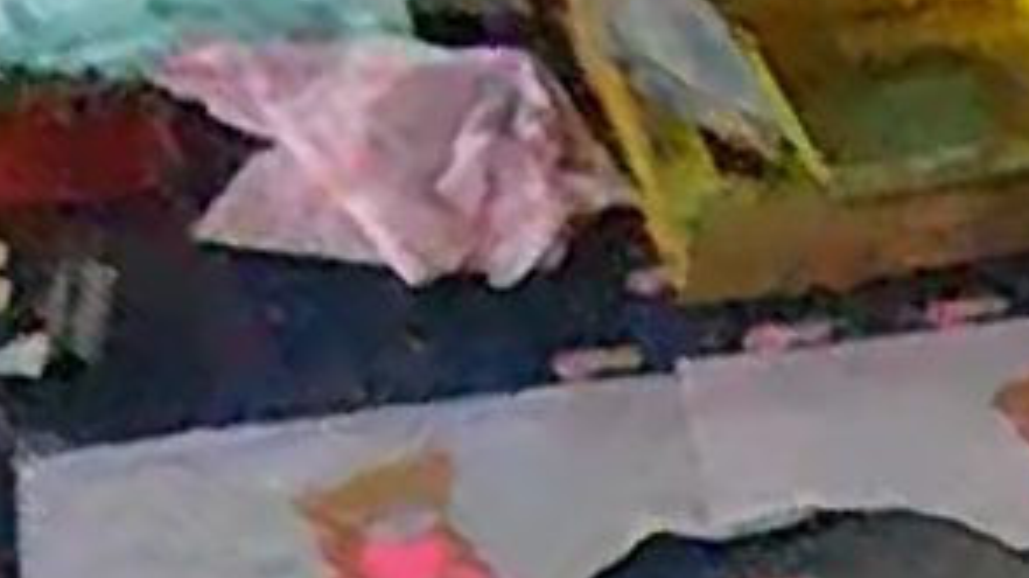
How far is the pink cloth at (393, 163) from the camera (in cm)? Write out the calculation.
Edge pixels: (214, 199), (627, 199)
Actual size ≈ 18.2 cm
Size in the image = 627 − 214 = 413 px
Focal length ≈ 2440 px
Distance = focal length × actual size ÷ size in the image = 2440 × 18.2 ÷ 413 = 107.5 cm
